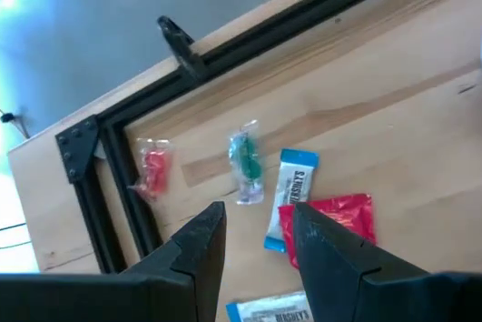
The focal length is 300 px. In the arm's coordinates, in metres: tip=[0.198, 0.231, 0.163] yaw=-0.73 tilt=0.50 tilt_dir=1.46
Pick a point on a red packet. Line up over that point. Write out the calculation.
Red packet: at (347, 208)
Where the gripper would land: (304, 195)
Gap right in the picture ≈ 0.037 m
Gap up in the picture ≈ -0.011 m
Picture right, in the arm's axes = (cos(yaw), sin(yaw)) = (cos(-0.73), sin(-0.73)) = (0.745, -0.667)
Picture up, in the arm's axes = (-sin(yaw), cos(yaw)) = (0.667, 0.745)
Move = gap right * picture right + gap up * picture up = 0.037 * (0.745, -0.667) + (-0.011) * (0.667, 0.745) = (0.020, -0.033) m
Target = tip + move = (0.198, 0.231) + (0.020, -0.033) = (0.218, 0.198) m
Distance to move = sqrt(0.020^2 + (-0.033)^2) = 0.039 m
Lined up already (within 0.02 m)? 0.039 >= 0.02, so no
